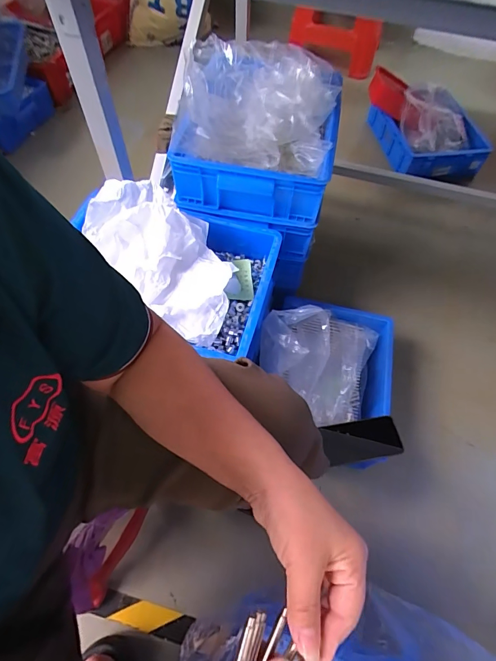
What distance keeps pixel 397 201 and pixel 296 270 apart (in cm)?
53.2

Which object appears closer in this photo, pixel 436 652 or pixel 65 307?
pixel 65 307

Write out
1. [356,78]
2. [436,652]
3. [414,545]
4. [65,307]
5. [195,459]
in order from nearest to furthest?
[65,307] → [195,459] → [436,652] → [414,545] → [356,78]

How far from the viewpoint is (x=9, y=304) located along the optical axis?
7.68 inches

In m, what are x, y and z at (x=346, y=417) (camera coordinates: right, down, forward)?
(0.202, 0.179, 0.747)

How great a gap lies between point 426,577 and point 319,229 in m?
0.98

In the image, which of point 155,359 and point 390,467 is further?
point 390,467

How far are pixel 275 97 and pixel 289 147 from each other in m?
0.12

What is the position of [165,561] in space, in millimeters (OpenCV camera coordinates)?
(-160, 448, 708)

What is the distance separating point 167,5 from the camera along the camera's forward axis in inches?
49.96

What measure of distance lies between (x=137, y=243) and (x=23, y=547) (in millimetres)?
482

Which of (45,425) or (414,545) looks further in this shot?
(414,545)

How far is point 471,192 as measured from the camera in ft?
3.57

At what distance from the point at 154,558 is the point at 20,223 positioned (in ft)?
2.36

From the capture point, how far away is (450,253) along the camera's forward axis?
1.18m

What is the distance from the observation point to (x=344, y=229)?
1237mm

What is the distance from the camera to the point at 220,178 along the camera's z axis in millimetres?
669

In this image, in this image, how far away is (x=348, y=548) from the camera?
0.27 m

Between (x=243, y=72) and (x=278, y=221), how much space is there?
13.63 inches

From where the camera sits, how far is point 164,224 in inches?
23.95

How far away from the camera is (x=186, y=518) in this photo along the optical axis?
29.18 inches

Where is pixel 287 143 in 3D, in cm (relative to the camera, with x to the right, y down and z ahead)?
(7.9, -37.5, 73.2)

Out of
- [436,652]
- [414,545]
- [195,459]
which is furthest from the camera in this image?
[414,545]
